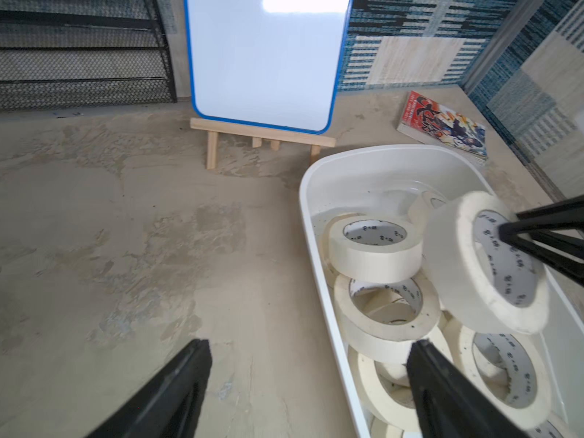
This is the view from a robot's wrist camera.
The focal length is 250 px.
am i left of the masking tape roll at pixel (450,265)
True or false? True.
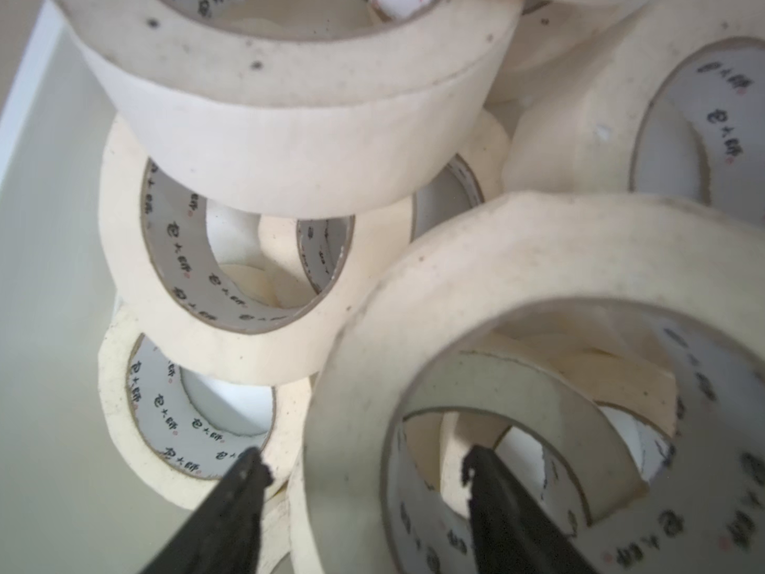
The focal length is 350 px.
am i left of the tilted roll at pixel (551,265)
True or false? True.
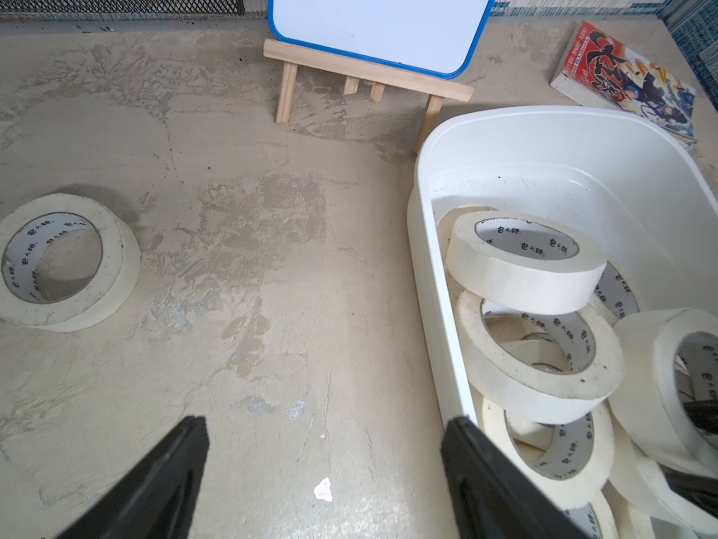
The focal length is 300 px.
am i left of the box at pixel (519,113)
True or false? True.
